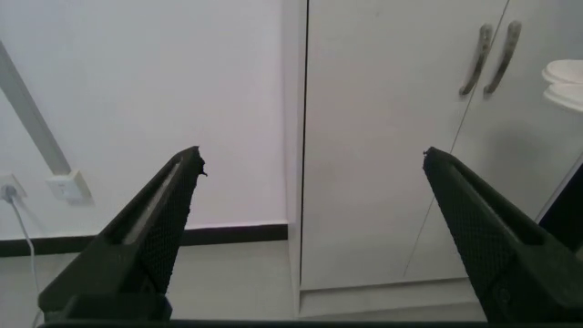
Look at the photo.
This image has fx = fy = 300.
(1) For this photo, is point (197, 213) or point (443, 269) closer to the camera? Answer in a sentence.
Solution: Point (443, 269) is in front.
